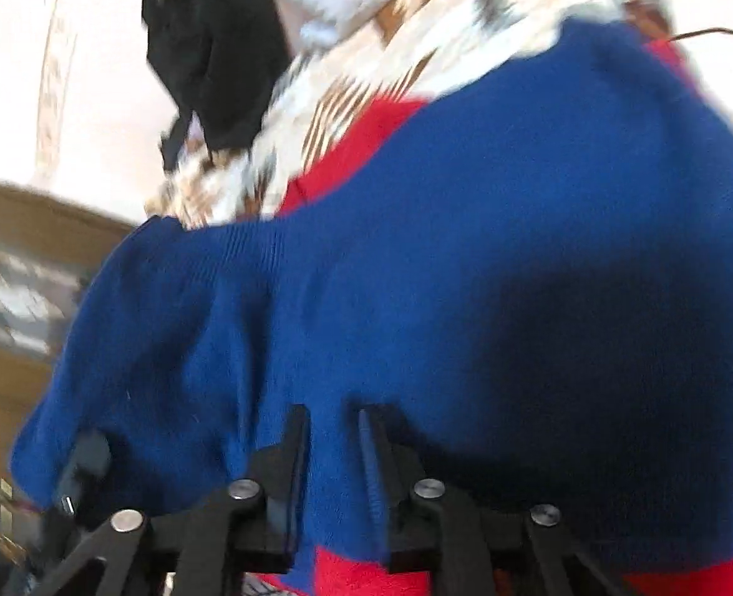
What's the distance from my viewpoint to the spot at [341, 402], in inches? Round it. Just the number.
6
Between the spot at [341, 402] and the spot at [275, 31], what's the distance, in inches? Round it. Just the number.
21
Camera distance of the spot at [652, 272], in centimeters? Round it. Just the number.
9
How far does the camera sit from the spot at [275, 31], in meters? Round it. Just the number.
0.45
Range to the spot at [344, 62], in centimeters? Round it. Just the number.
34
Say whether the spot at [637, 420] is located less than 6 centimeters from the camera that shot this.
no
